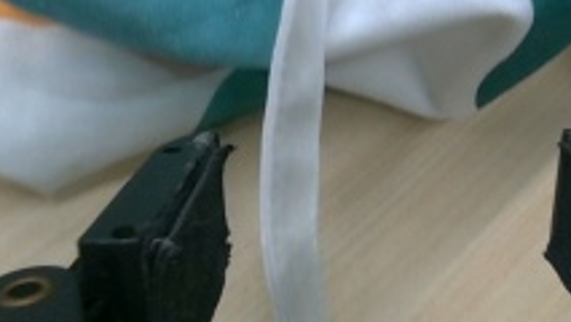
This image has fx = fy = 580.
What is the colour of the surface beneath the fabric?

Light brown or beige

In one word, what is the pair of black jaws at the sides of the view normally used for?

Gripping

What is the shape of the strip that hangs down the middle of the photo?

It is a long, narrow, flat band.

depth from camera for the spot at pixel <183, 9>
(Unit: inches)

5.8 in

